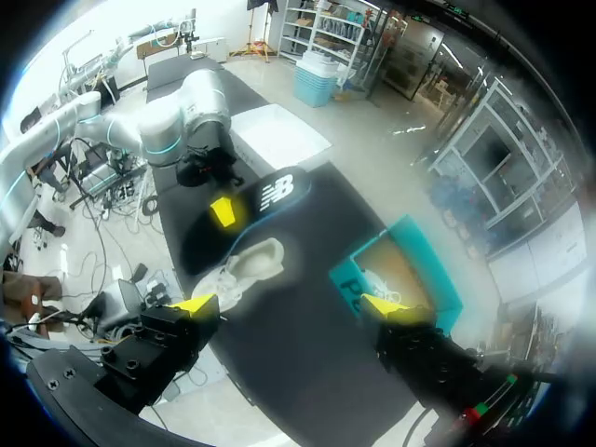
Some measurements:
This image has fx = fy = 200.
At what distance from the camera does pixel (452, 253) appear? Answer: 168.9 cm
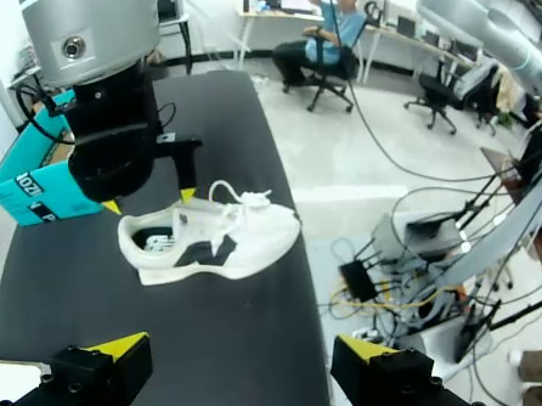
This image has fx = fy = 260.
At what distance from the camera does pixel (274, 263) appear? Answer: 42.6 cm
